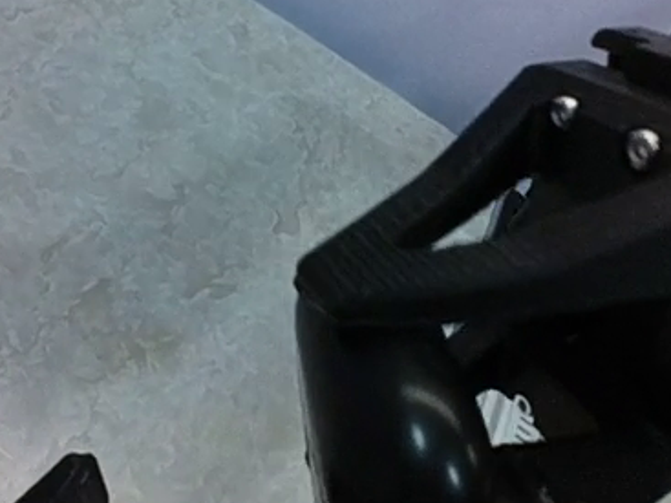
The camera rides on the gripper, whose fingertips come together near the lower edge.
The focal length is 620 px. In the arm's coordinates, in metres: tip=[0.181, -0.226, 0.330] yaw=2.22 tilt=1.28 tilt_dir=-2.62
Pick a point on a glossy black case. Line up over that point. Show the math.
Glossy black case: pixel (383, 474)
Going straight down, the gripper lands at: (296, 492)
Gap right in the image: about 0.007 m
Gap up in the image: about 0.000 m
Image right, in the arm's axes = (cos(yaw), sin(yaw)) = (cos(2.22), sin(2.22)) = (-0.605, 0.797)
Image up, in the arm's axes = (-sin(yaw), cos(yaw)) = (-0.797, -0.605)
Move = gap right * image right + gap up * image up = 0.007 * (-0.605, 0.797) + 0.000 * (-0.797, -0.605) = (-0.004, 0.006) m
Goal = tip + move = (0.181, -0.226) + (-0.004, 0.006) = (0.177, -0.220) m
Distance to move = sqrt((-0.004)^2 + 0.006^2) = 0.007 m
Lined up already (within 0.02 m)? 0.007 < 0.02, so yes
